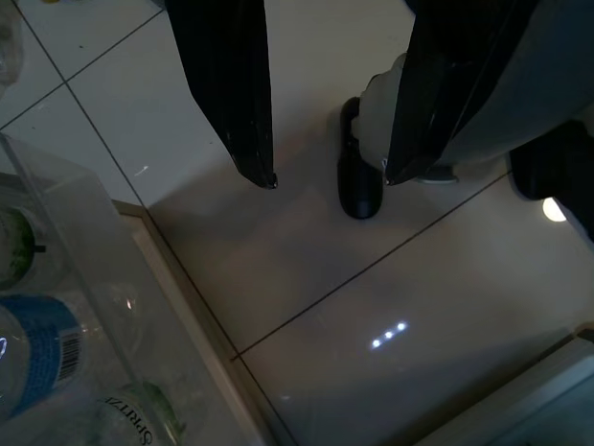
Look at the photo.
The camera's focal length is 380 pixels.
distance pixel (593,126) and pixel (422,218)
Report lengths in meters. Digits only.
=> 0.317
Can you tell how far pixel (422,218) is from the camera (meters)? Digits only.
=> 0.631
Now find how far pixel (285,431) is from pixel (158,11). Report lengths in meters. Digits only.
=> 0.765
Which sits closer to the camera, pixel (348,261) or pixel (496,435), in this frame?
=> pixel (496,435)
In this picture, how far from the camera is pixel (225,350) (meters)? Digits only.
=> 0.630
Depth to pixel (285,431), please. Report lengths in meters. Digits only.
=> 0.617
